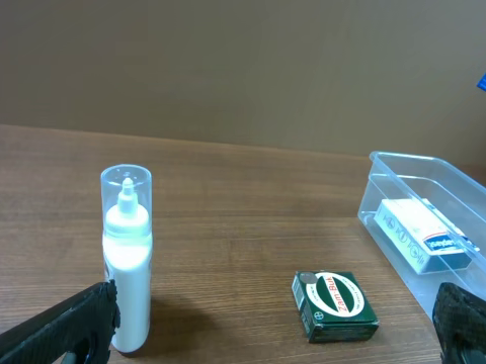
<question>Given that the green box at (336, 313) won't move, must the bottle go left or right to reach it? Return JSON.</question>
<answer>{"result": "right"}</answer>
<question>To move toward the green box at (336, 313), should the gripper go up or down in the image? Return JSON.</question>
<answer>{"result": "down"}</answer>
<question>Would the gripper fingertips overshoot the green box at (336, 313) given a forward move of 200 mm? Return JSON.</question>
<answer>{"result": true}</answer>
